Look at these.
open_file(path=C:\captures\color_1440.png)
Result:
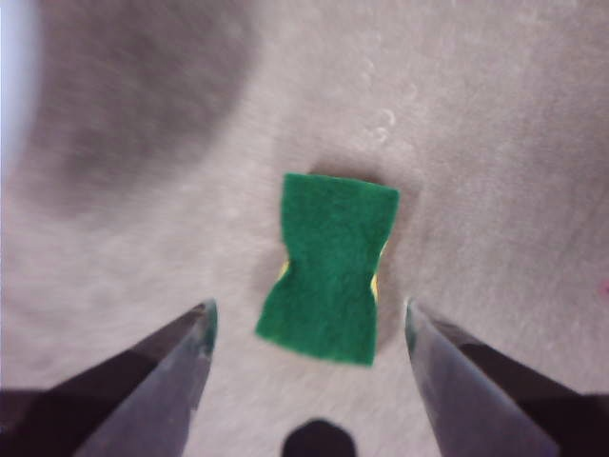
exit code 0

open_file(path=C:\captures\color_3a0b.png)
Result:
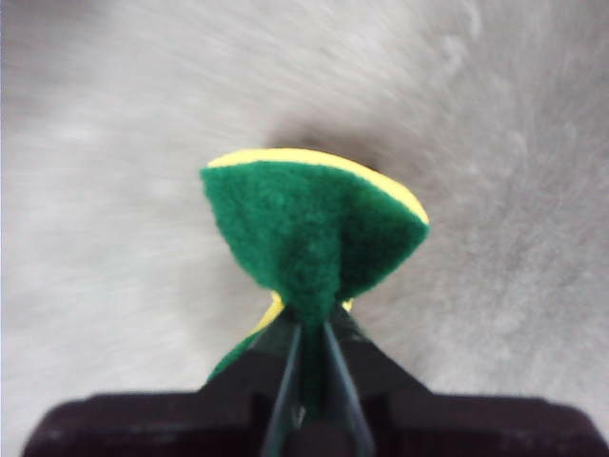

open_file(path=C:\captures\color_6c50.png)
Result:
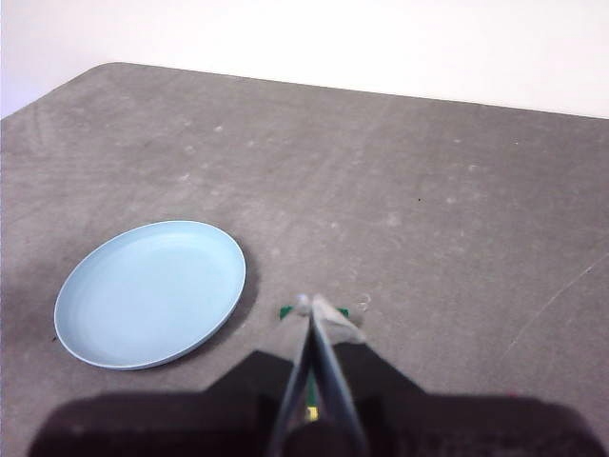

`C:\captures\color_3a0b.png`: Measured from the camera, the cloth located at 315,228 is 5in away.
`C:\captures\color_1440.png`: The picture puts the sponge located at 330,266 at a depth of 9in.
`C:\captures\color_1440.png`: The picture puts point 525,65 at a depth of 11in.
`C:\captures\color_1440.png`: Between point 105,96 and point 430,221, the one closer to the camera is point 430,221.
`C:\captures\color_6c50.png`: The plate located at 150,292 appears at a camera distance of 19in.
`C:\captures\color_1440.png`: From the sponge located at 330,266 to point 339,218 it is 1in.
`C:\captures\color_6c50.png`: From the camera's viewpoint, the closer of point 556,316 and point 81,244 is point 556,316.
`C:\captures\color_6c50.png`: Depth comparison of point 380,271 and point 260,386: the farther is point 380,271.
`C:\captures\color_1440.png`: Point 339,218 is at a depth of 9in.
